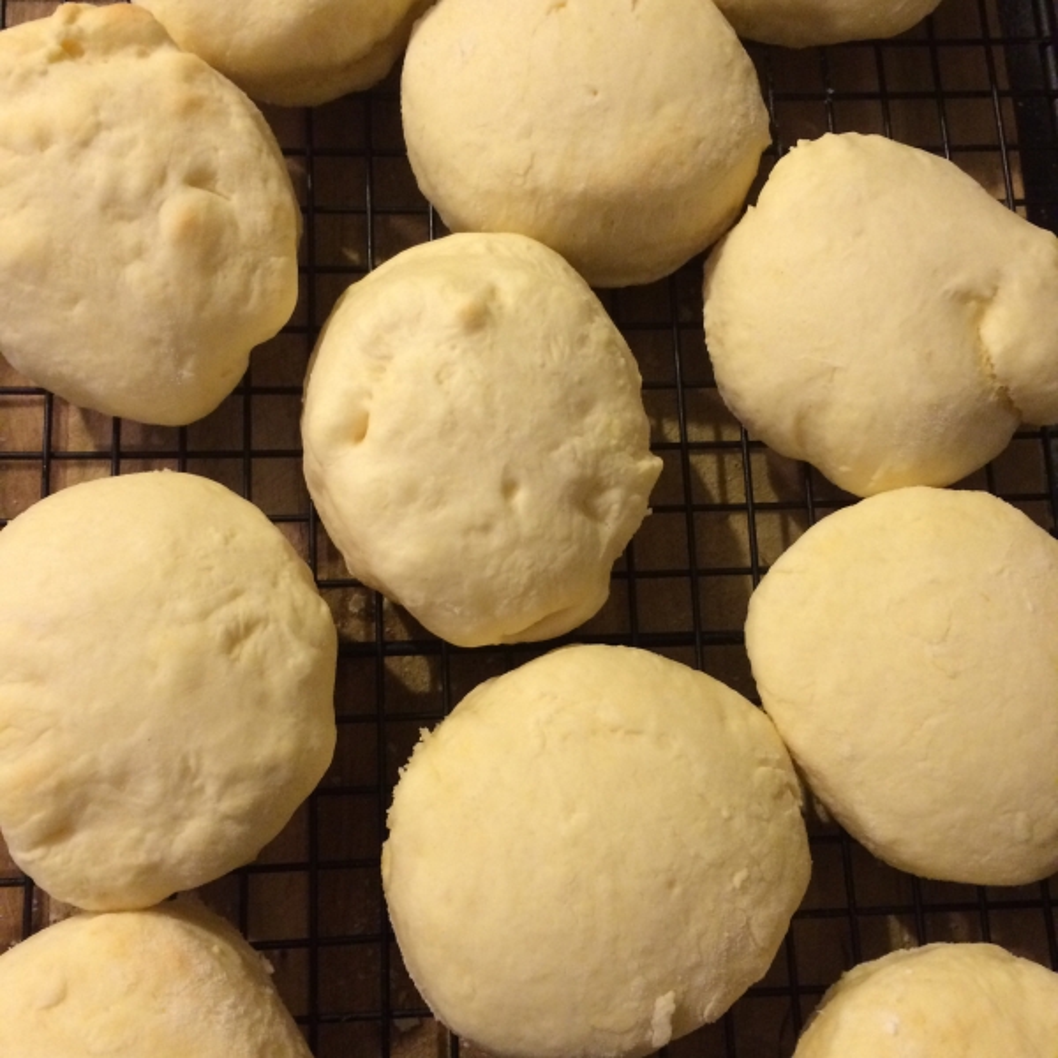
1. Distance, the spot at column 951, row 679 to the scone at column 478, row 439? (in cm)
9.4 centimetres
2. How far off is the spot at column 76, row 358 from whoever took this picture? (in cm)
30.8 centimetres
3. Tell me how far it is between the spot at column 826, row 314 and the spot at column 445, row 425. (in cm)
7.6 centimetres
4. i need the depth for the scone at column 478, row 439
(in cm)
29.4 centimetres
5. Where along the depth axis is the spot at column 826, row 314, counting from the camera? (in cm)
31.3 centimetres
